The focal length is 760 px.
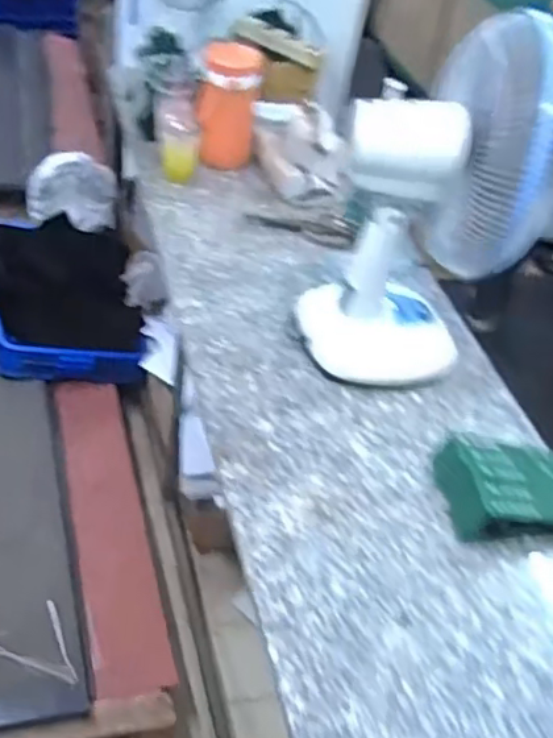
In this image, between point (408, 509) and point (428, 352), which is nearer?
point (408, 509)

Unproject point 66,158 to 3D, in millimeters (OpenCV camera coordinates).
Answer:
(-621, -599, 2296)

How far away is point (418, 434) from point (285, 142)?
32.00 inches

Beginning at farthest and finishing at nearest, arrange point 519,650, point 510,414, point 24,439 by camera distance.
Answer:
point 24,439, point 510,414, point 519,650

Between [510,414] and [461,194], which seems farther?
[510,414]

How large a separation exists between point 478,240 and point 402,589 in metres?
0.520

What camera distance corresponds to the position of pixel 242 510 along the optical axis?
1.072m

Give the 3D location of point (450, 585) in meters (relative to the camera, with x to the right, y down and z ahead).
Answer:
(0.239, 0.302, 1.044)

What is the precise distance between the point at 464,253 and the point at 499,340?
153.3 cm

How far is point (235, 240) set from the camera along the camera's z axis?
1.627m

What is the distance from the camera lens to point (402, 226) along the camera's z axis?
1.267 meters

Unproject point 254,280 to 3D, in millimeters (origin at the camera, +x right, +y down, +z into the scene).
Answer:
(-48, -165, 1548)

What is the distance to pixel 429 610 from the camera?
1010 millimetres

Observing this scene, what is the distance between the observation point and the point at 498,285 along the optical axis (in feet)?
8.217

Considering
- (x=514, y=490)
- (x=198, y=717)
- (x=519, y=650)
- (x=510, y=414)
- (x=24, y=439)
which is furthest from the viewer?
(x=24, y=439)

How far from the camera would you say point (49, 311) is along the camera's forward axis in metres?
1.988

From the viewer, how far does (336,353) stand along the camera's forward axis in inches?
53.24

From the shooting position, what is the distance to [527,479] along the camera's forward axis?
3.787 feet

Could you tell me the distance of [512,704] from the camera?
921mm

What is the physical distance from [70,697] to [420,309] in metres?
0.974

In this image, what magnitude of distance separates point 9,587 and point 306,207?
105.0cm

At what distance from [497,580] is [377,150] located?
2.060 feet

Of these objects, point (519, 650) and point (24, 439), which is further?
point (24, 439)
